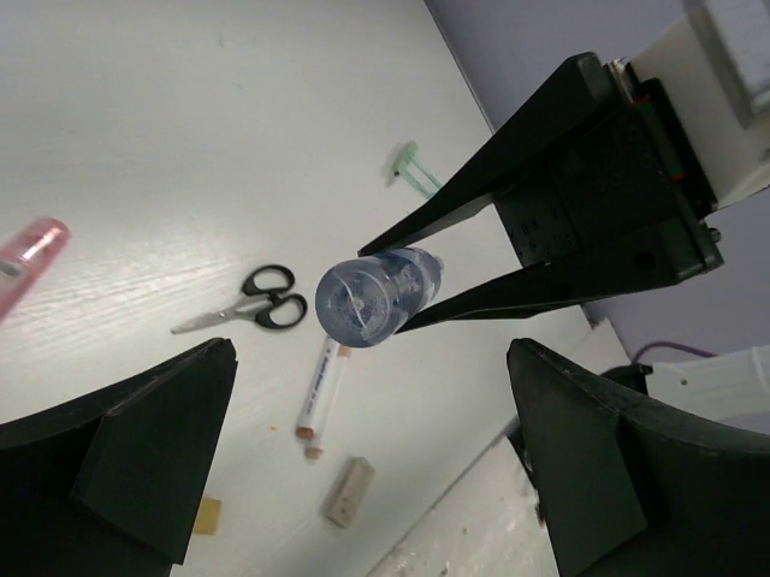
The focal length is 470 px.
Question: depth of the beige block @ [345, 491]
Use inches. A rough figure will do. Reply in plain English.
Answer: From where the picture was taken, the beige block @ [345, 491] is about 15 in away.

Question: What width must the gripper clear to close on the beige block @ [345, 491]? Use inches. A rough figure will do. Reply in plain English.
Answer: In reality, the beige block @ [345, 491] is 1 in wide.

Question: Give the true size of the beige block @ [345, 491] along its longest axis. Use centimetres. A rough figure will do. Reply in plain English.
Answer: Judging from the image, the beige block @ [345, 491] is about 6 cm long.

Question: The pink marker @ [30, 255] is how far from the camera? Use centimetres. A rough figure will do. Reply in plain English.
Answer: The z-distance from the camera to the pink marker @ [30, 255] is 29 cm.

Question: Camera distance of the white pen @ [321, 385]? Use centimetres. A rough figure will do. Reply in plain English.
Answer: The estimated depth of the white pen @ [321, 385] from the camera is 40 cm.

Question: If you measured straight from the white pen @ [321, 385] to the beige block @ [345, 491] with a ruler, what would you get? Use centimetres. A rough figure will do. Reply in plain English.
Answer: The estimated distance from the beige block @ [345, 491] to the white pen @ [321, 385] is 9 cm.

